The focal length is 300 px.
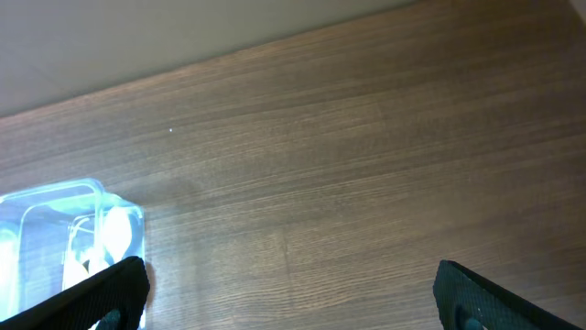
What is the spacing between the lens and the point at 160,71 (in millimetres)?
475

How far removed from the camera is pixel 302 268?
36.1 cm

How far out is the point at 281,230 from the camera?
378mm

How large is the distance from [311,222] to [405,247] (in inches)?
4.55

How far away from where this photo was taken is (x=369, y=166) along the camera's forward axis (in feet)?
1.28

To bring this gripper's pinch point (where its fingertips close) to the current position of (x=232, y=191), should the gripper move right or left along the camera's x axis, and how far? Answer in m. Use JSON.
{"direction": "left", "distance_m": 0.078}

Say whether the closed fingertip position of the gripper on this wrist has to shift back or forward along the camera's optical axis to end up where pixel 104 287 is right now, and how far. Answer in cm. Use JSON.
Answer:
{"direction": "back", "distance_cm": 2.1}

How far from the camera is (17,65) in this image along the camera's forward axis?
0.41 metres

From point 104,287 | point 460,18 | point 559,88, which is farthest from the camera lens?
point 460,18

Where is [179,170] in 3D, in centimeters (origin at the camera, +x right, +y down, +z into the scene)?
(-15.6, 0.9, 41.9)

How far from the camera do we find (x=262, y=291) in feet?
1.18

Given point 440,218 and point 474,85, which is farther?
point 474,85

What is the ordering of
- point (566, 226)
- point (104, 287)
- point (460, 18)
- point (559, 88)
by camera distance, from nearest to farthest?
point (104, 287) → point (566, 226) → point (559, 88) → point (460, 18)

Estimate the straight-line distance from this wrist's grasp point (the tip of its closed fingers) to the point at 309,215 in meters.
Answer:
0.29

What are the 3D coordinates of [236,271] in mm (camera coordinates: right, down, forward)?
(-67, 134, 368)

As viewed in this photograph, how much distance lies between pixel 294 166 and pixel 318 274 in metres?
0.14

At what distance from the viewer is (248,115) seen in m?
0.43

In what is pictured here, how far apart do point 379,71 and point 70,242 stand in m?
0.49

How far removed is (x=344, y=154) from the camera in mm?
399

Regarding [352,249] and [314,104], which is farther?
[314,104]

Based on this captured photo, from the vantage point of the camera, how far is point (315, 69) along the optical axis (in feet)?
1.46

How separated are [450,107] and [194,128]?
362mm

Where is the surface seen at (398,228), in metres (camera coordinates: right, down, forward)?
(0.132, 0.079, 0.362)

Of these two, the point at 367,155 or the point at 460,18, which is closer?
the point at 367,155

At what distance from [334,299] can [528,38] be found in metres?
0.45

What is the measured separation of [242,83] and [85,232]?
0.991 ft

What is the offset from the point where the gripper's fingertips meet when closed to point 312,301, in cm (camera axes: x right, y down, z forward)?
(2.6, 12.6, 25.4)
